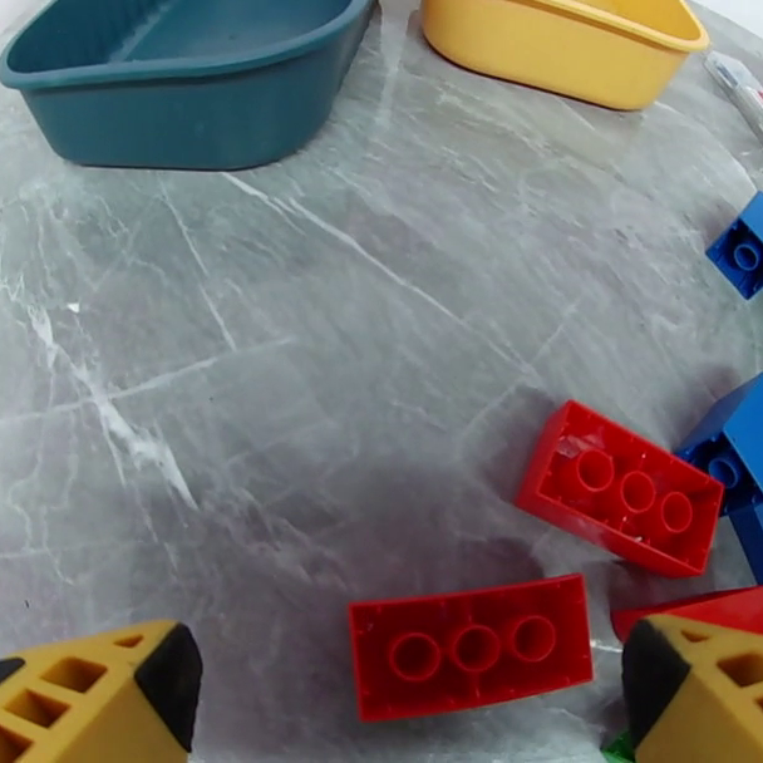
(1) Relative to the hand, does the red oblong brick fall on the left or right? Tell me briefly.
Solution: Right for the red oblong brick.
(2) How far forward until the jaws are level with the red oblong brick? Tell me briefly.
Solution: 2.4 centimeters more.
